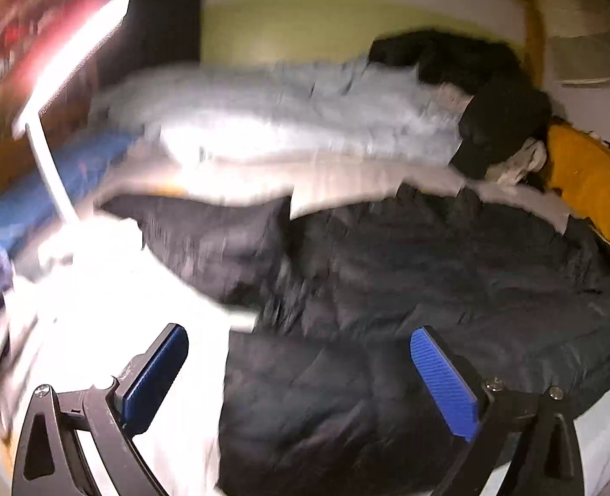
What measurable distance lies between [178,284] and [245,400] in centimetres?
17.5

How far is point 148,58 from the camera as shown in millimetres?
703

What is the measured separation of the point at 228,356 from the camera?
0.230m

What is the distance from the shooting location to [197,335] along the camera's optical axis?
25.2 cm

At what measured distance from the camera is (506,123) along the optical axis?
513 millimetres

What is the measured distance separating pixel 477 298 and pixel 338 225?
8.75 inches

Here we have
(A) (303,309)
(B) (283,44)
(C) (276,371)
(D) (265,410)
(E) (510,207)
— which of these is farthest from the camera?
(B) (283,44)

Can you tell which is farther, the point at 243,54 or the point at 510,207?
the point at 243,54

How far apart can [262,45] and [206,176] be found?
64.3cm

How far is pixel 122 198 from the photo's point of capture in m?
0.461

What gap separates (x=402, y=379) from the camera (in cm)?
20.3

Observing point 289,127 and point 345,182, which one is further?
point 289,127

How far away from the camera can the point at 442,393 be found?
0.076 m

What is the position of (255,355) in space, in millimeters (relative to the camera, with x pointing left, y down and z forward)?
(46, 101, 229)

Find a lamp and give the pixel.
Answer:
[71, 70]

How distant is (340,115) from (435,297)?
2.224 ft

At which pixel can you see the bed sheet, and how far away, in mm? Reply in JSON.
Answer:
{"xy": [118, 289], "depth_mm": 287}

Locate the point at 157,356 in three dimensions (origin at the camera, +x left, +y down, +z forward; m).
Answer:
(0.053, 0.039, 0.079)

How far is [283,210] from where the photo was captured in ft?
1.230
